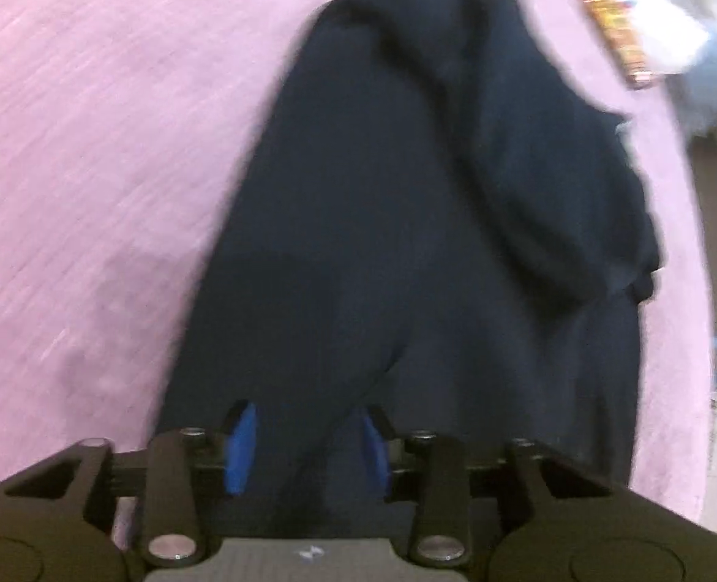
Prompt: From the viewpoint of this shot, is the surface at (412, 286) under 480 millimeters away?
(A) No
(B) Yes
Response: B

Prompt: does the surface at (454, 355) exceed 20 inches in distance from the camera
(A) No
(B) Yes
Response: A

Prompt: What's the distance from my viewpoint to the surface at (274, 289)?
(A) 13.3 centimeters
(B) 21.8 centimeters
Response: B

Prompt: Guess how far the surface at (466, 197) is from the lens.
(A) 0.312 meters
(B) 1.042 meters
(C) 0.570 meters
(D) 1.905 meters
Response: A

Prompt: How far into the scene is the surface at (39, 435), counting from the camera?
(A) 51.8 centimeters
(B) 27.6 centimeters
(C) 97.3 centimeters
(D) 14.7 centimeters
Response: D

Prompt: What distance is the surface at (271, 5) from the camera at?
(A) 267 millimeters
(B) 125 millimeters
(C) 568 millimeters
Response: A

